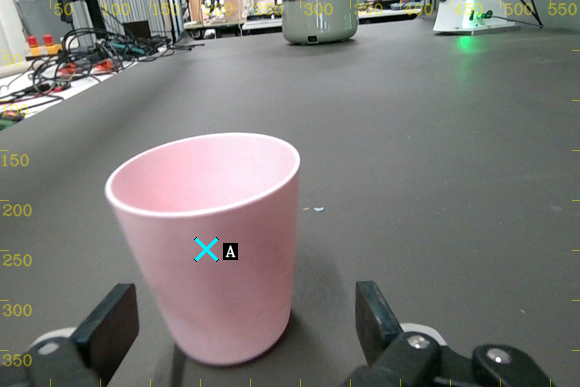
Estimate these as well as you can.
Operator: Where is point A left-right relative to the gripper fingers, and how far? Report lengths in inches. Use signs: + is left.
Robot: 0.4
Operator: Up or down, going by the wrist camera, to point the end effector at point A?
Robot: up
